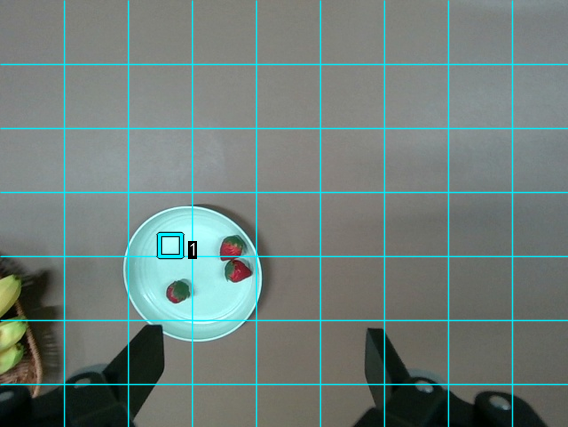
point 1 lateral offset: 159 millimetres to the left
